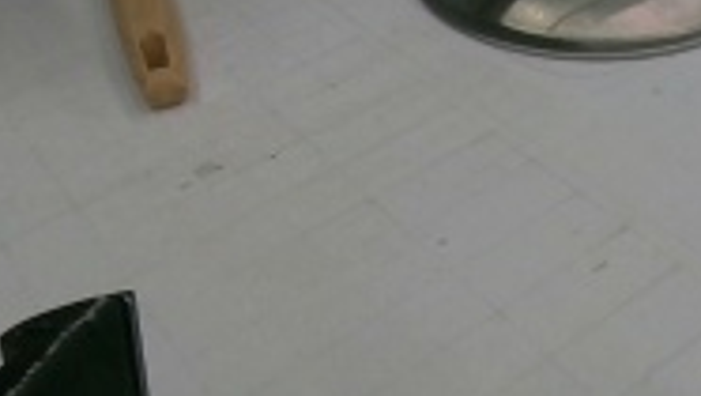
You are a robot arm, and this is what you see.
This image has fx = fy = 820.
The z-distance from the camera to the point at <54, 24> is 35 centimetres.
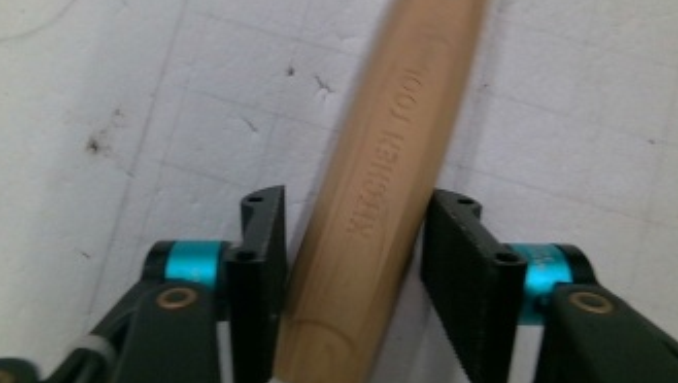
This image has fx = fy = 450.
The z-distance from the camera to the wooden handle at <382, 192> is 8 centimetres.
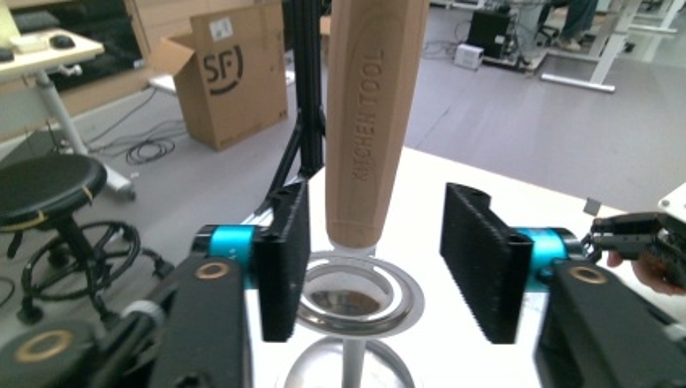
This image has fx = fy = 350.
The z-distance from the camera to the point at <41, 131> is 190 centimetres.
